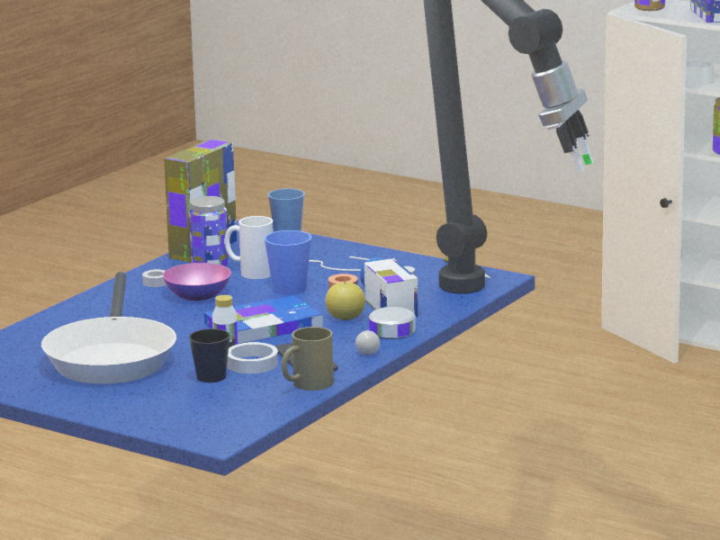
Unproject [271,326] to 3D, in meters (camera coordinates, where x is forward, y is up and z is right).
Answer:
(4.251, -0.103, -0.163)

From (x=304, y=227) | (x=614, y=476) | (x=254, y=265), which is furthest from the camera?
(x=304, y=227)

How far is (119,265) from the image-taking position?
23.056 ft

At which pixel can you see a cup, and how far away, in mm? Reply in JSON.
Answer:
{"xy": [286, 209], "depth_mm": 4735}

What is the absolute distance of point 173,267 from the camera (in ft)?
14.775

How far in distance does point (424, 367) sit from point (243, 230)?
172.1 cm

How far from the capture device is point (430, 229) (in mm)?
7287

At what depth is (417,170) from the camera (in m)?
7.806

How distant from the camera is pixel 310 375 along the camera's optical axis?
4000 millimetres

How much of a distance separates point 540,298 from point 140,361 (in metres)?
2.783

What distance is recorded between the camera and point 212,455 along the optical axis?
3755 millimetres

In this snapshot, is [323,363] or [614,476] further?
[614,476]

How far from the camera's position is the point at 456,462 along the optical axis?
5.595 m

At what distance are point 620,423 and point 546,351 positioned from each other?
20.69 inches

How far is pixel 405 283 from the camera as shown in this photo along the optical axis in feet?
14.145

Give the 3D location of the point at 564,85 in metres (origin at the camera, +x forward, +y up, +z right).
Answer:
(4.163, 0.331, 0.368)

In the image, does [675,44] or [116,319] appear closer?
[116,319]

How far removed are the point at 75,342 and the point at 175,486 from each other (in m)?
1.342

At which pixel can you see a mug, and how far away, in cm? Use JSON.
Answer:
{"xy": [310, 359], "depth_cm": 399.0}
